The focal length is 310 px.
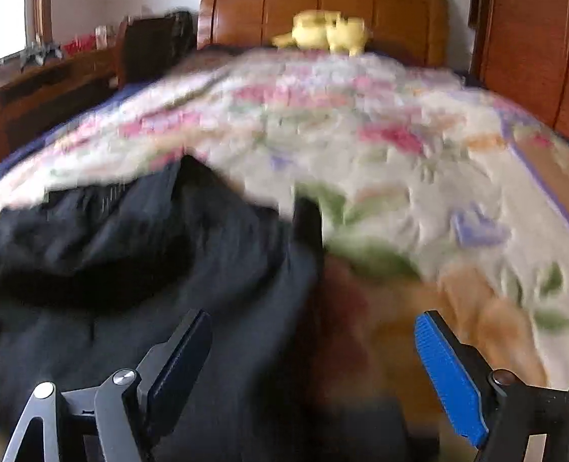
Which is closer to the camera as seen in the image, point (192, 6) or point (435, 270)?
point (435, 270)

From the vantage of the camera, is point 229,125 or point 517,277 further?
point 229,125

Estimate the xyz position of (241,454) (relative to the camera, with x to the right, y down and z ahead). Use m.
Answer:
(-0.021, 0.095, 0.112)

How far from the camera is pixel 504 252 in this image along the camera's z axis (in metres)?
0.288

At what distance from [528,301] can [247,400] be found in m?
0.267

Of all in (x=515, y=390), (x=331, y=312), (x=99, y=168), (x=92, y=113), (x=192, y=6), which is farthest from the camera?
(x=192, y=6)

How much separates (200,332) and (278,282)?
98 mm

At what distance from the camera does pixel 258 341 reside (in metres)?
0.159

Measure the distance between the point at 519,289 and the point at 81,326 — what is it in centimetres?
36.8

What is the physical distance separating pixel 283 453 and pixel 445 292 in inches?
8.04

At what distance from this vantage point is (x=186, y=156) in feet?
1.110

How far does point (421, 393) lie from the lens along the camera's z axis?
18.1cm

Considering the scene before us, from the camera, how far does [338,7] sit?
1.329m

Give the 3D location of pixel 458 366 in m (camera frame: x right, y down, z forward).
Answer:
(0.046, 0.037, 0.072)

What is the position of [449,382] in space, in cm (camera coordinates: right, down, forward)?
(4.6, 4.4, 7.5)

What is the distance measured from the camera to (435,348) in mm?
90

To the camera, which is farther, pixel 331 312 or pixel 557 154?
pixel 557 154

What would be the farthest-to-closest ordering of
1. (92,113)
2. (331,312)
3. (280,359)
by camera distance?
(92,113)
(331,312)
(280,359)

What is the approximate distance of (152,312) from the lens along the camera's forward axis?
0.185 m

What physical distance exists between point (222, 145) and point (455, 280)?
1.144 feet

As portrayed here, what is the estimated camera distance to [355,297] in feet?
0.826

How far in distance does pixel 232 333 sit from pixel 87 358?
94 millimetres

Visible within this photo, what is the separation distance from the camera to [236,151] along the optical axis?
431mm
